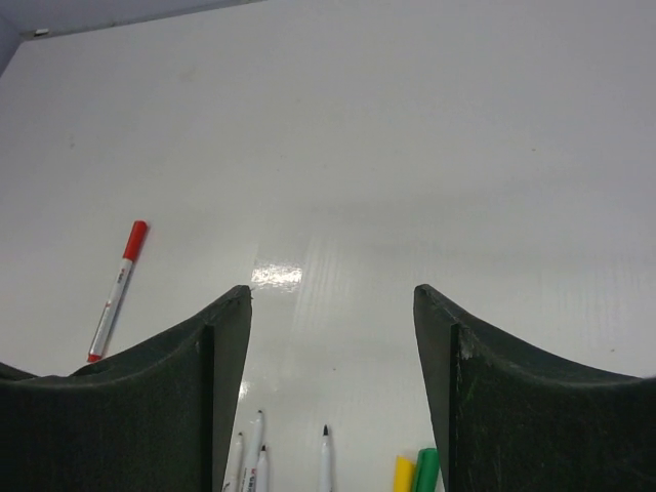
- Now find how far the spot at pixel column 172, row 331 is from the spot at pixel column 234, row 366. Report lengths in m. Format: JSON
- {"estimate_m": 0.029}
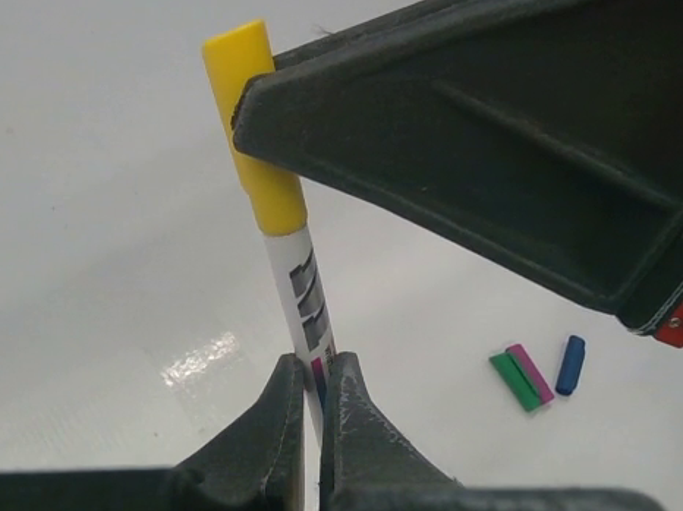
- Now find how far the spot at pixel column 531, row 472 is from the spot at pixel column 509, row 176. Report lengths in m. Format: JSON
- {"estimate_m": 0.283}
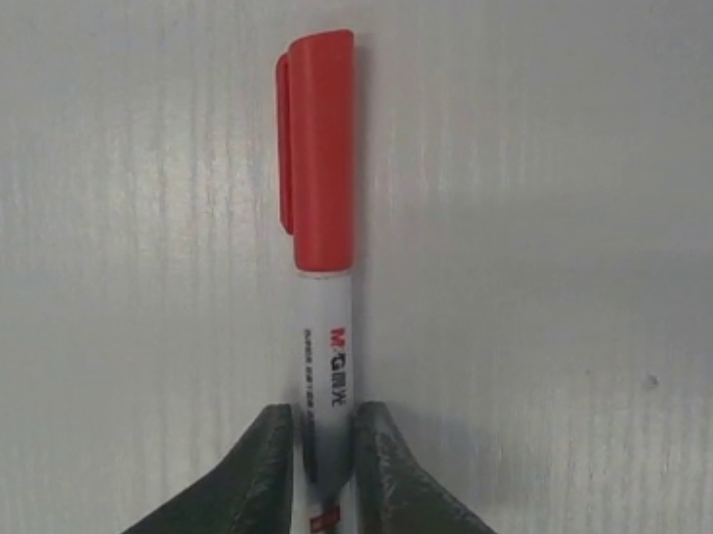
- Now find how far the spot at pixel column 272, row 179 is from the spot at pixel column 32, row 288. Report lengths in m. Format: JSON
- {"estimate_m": 0.054}
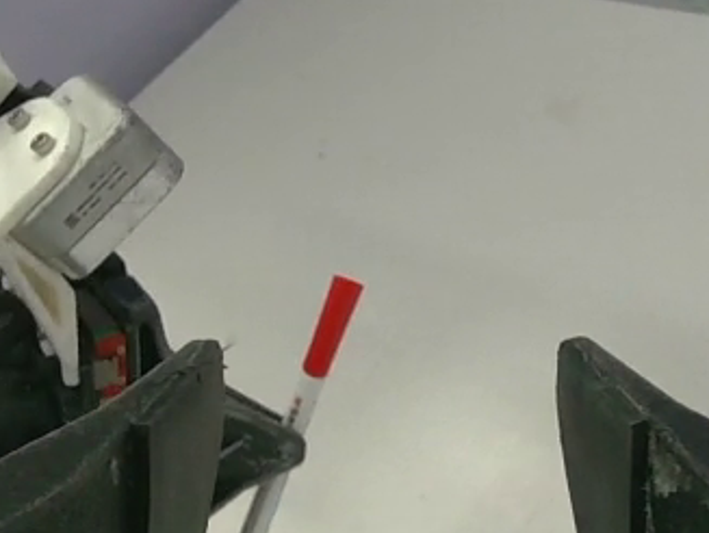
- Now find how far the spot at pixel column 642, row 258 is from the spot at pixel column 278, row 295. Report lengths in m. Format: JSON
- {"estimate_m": 0.224}
